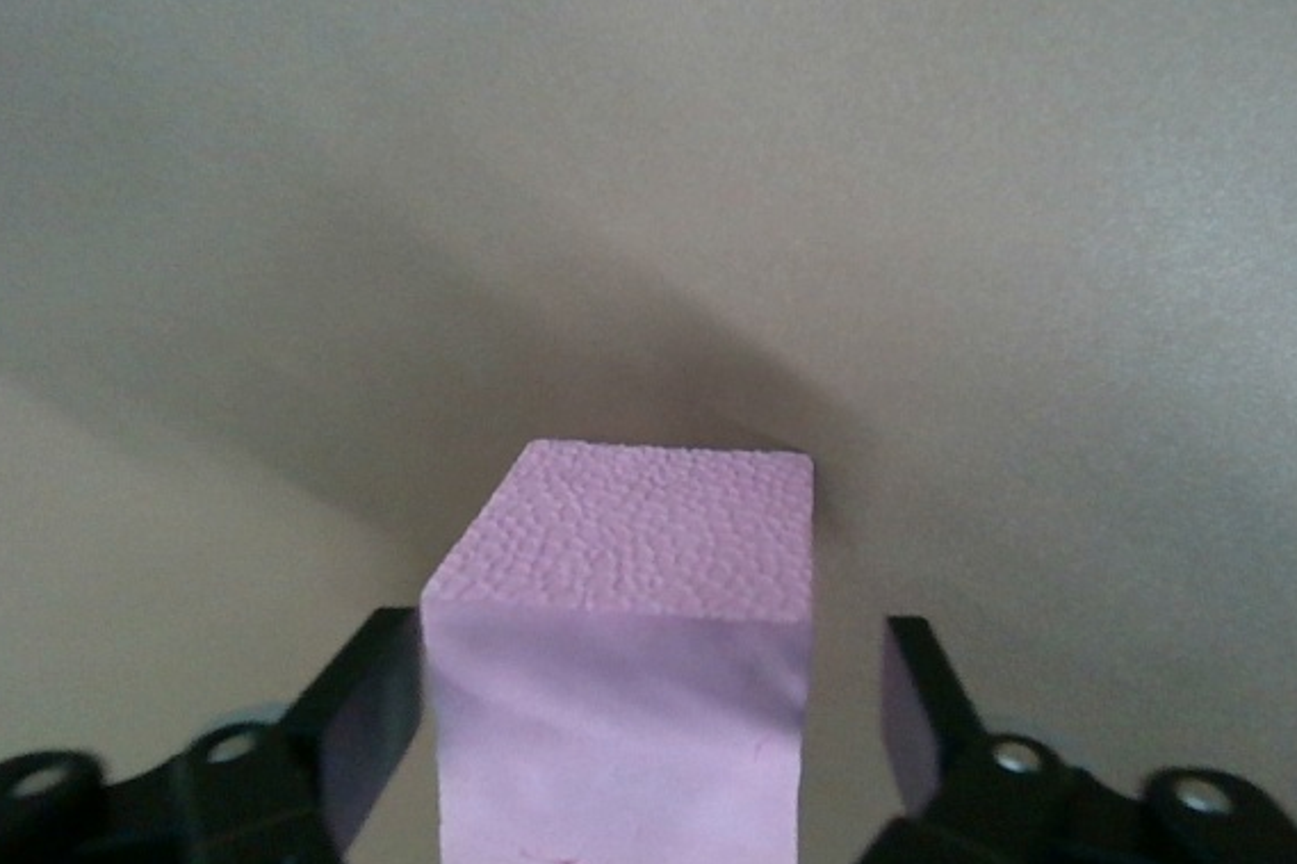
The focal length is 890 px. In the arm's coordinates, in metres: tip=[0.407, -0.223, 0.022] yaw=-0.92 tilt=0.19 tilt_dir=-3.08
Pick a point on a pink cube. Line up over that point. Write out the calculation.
Pink cube: pixel (623, 682)
Spot straight below the gripper: (651, 669)
Offset right in the image ≈ 0.001 m
Offset up in the image ≈ 0.017 m
Image right, in the arm's axes = (cos(yaw), sin(yaw)) = (cos(-0.92), sin(-0.92)) = (0.606, -0.796)
Image up, in the arm's axes = (-sin(yaw), cos(yaw)) = (0.796, 0.606)
Move = offset right × image right + offset up × image up = 0.001 × (0.606, -0.796) + 0.017 × (0.796, 0.606) = (0.014, 0.010) m
Target = tip + move = (0.407, -0.223) + (0.014, 0.010) = (0.421, -0.213) m
Distance to move = √(0.014² + 0.010²) = 0.017 m
Lined up before moving (within 0.02 m)? 0.017 < 0.02, so yes
